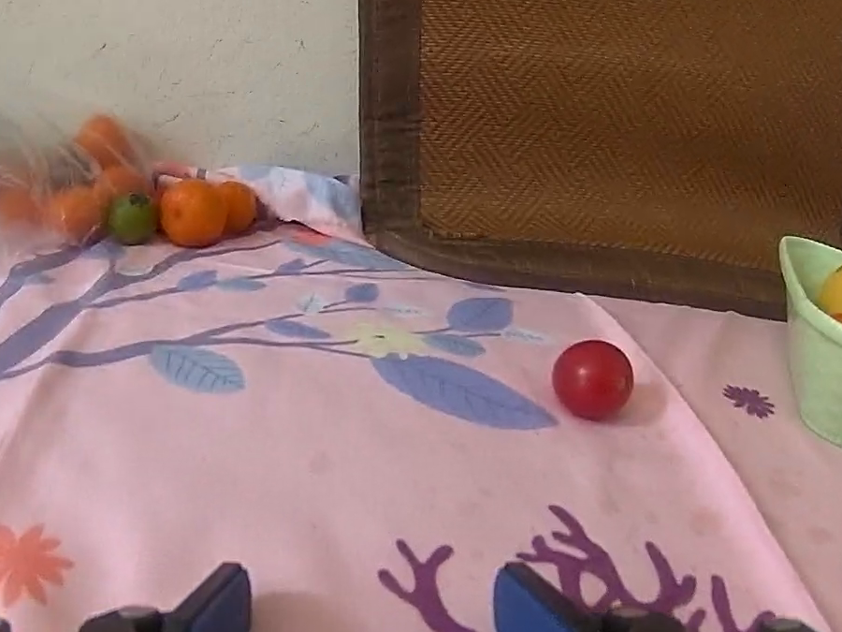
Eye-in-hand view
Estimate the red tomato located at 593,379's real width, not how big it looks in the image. Around 3.0 centimetres
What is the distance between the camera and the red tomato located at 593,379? Around 23.9 centimetres
